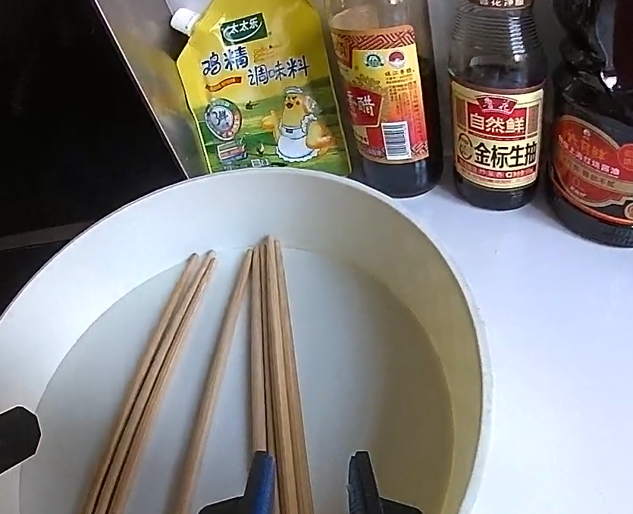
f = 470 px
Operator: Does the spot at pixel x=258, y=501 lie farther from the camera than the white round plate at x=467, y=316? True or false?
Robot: False.
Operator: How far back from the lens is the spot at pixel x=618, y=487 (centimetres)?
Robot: Estimated at 17.6 centimetres.
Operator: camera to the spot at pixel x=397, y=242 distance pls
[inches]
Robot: Around 9.2 inches.
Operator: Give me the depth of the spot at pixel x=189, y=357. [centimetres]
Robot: I'd estimate 26.2 centimetres.
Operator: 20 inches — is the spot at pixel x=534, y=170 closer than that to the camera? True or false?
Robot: True.
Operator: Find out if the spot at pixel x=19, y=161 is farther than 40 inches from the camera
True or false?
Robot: False.
